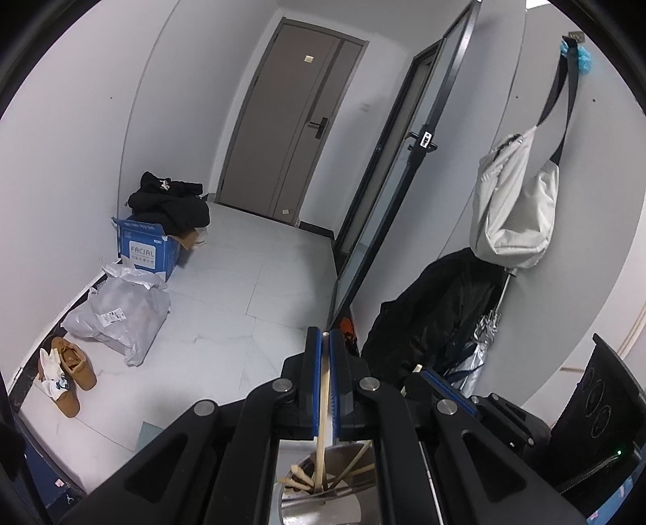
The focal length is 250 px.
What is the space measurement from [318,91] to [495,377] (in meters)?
2.422

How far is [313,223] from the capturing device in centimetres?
252.0

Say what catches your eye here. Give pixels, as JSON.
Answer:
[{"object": "metal holder", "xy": [323, 511]}, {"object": "wooden chopstick", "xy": [321, 436]}]

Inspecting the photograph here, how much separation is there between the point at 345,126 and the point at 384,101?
0.472 metres

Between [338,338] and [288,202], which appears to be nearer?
[338,338]

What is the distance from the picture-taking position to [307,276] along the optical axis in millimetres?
1726

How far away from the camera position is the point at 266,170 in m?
2.218

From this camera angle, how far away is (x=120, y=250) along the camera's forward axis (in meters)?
0.950

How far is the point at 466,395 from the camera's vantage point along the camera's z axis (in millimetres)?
429

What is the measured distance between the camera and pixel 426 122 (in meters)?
0.740

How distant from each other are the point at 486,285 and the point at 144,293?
114.9 cm

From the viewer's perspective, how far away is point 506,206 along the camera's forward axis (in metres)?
0.363

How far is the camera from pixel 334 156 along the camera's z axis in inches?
85.40

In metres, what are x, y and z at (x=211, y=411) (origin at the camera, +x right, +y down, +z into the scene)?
(-0.034, 0.041, 0.062)

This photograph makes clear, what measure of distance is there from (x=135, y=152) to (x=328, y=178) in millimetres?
1777

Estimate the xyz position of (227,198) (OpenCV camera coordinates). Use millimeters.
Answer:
(-970, -790, 2330)

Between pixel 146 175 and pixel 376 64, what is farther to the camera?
pixel 376 64

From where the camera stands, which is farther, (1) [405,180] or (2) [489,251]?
(1) [405,180]
